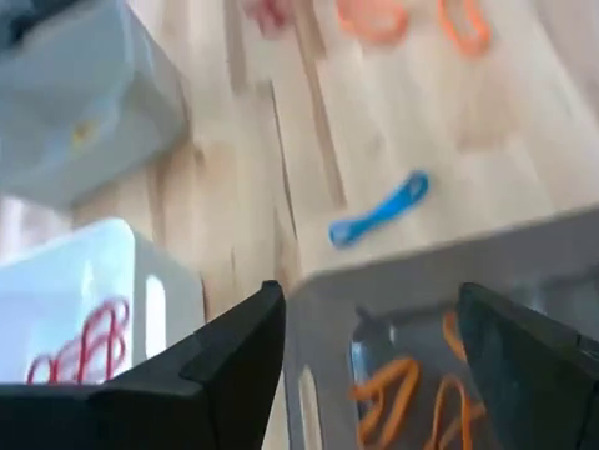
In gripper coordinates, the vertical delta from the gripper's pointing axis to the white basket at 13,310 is 121mm down.
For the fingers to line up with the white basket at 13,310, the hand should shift 278mm left.
